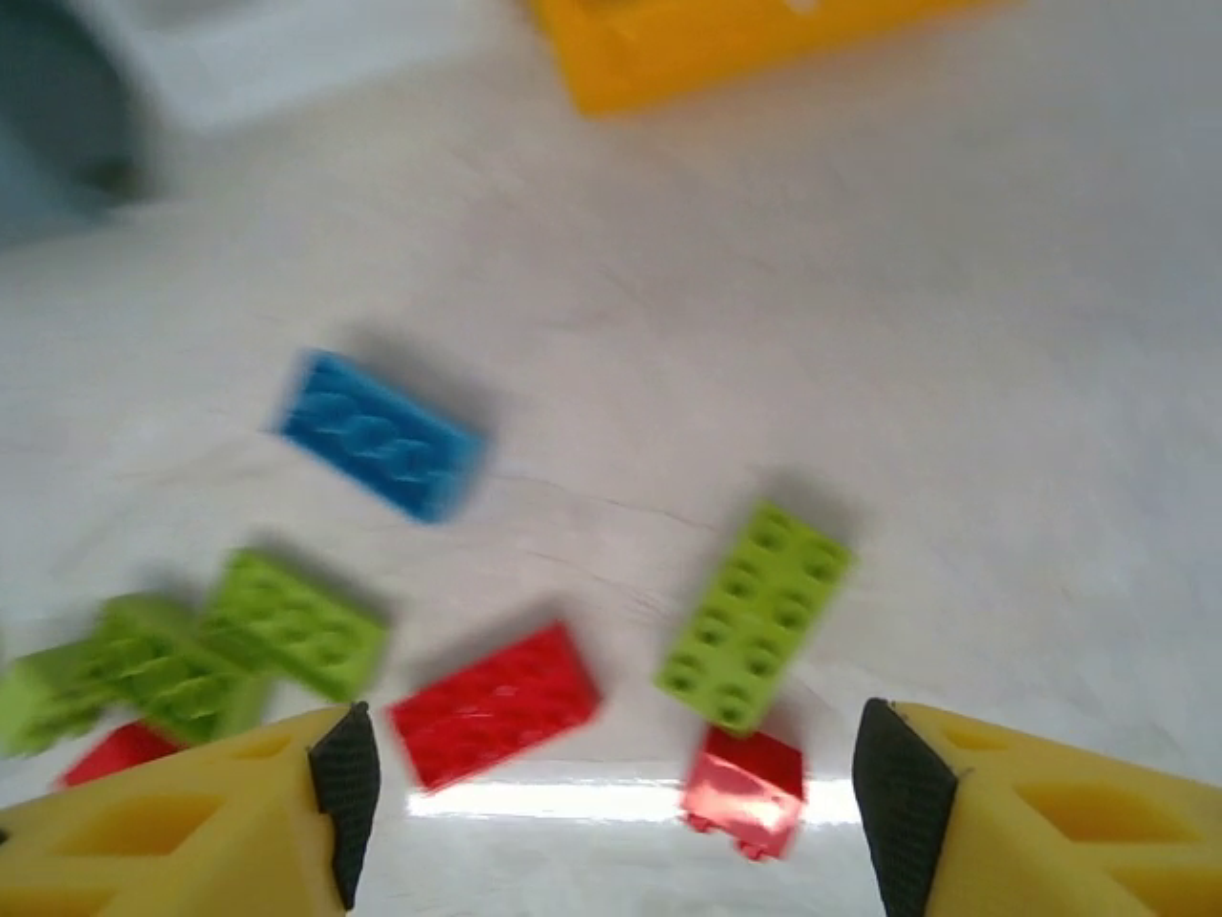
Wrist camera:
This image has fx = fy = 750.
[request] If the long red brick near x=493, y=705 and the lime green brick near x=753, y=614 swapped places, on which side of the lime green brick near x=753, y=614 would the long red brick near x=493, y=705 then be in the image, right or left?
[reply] right
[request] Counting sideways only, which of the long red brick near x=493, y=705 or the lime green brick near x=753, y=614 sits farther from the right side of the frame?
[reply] the long red brick
